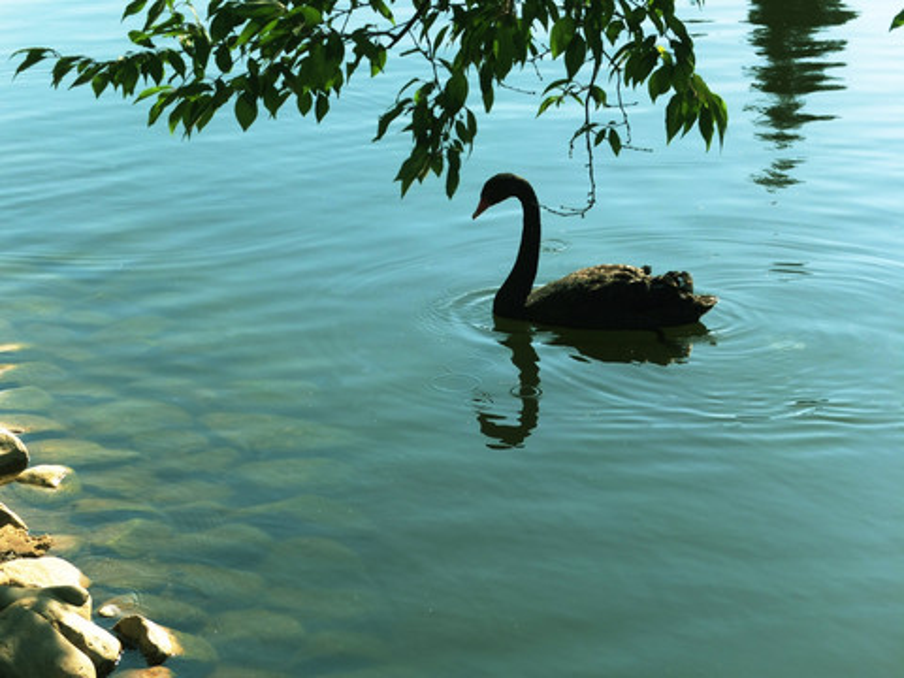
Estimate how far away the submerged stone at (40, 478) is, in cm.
797.3
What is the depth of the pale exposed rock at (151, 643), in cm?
623.8
